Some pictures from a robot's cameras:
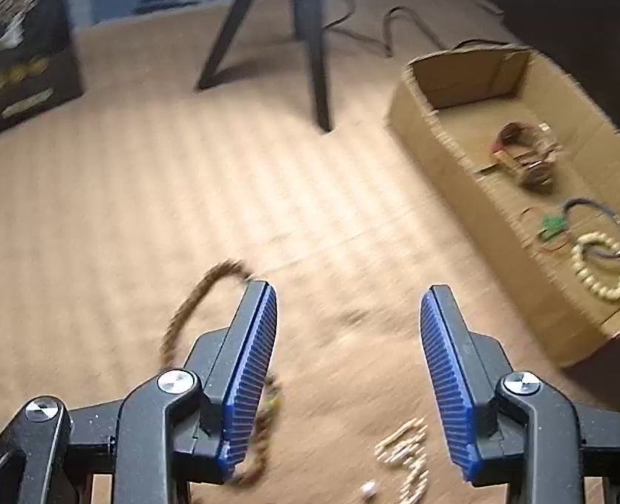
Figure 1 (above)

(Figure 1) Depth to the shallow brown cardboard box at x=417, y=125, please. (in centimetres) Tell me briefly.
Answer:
I'd say 32.8 centimeters.
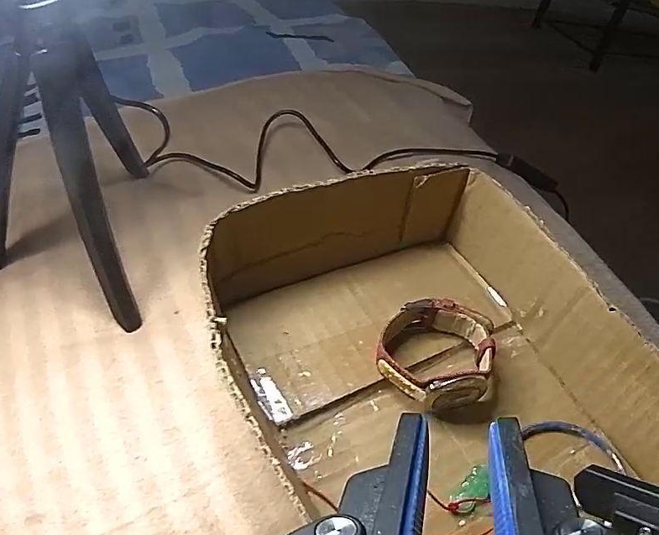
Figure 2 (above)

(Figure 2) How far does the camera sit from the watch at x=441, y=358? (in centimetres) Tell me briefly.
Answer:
It's about 27.2 centimeters away.
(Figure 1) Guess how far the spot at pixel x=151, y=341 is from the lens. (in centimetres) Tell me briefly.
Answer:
27.0 centimeters from the camera.
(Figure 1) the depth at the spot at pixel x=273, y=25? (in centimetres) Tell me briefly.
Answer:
It's 45.3 centimeters away.
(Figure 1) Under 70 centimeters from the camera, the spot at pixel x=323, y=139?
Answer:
yes
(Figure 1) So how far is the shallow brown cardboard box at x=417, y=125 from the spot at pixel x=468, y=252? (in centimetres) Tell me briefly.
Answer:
Somewhere around 10.3 centimeters.
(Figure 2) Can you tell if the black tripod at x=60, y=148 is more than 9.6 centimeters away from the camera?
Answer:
yes
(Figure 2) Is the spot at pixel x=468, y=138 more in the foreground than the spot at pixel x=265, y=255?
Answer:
no
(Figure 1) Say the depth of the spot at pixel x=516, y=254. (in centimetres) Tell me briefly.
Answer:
Roughly 27.3 centimeters from the viewpoint.
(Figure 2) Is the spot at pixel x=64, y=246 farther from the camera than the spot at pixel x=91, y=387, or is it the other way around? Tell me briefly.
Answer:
It's the spot at pixel x=64, y=246.
